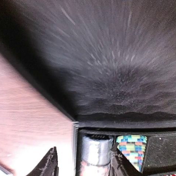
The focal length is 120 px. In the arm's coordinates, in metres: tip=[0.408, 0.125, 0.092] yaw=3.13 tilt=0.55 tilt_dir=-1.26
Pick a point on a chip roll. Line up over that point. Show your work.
Chip roll: at (97, 152)
Where the gripper would land: (90, 138)
Error right in the image ≈ 0.008 m
Error up in the image ≈ -0.017 m
Image right, in the arm's axes = (cos(yaw), sin(yaw)) = (cos(3.13), sin(3.13)) = (-1.000, 0.012)
Image up, in the arm's axes = (-sin(yaw), cos(yaw)) = (-0.012, -1.000)
Move = error right · image right + error up · image up = 0.008 · (-1.000, 0.012) + (-0.017) · (-0.012, -1.000) = (-0.008, 0.017) m
Target = tip + move = (0.408, 0.125) + (-0.008, 0.017) = (0.400, 0.142) m
Distance to move = √((-0.008)² + 0.017²) = 0.019 m
Lined up already (within 0.02 m)? 0.019 < 0.02, so yes
